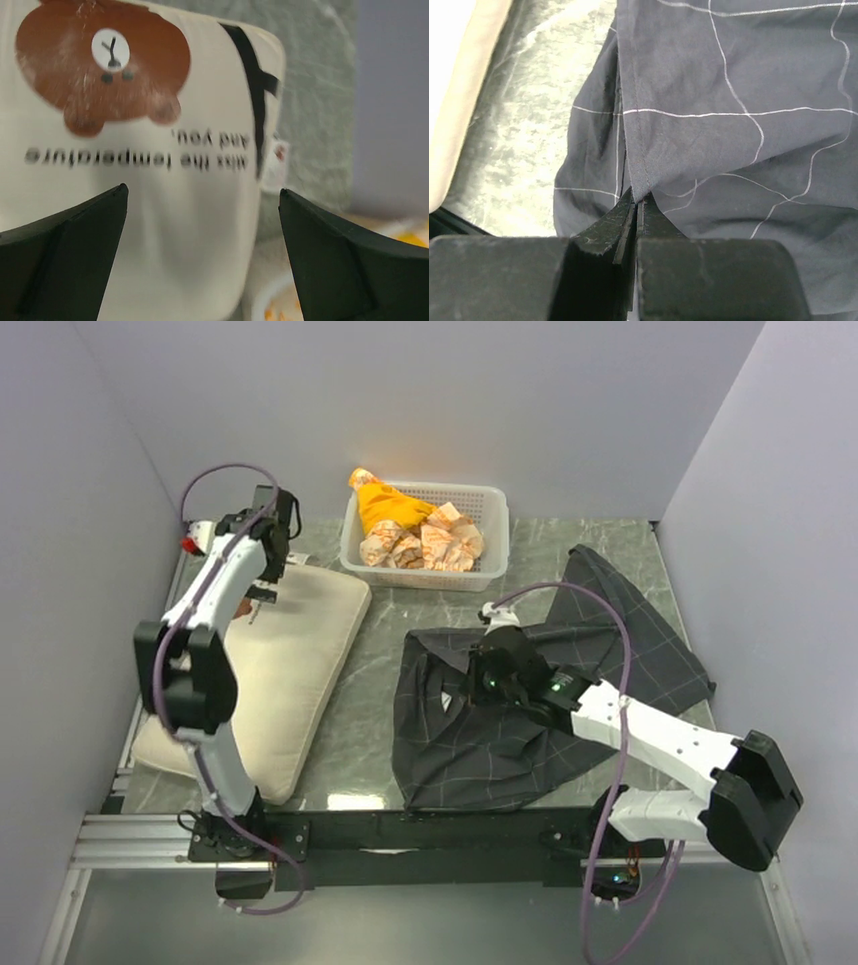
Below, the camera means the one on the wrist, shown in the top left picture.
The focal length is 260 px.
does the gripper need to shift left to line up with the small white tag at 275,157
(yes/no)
no
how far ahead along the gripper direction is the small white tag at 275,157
144mm
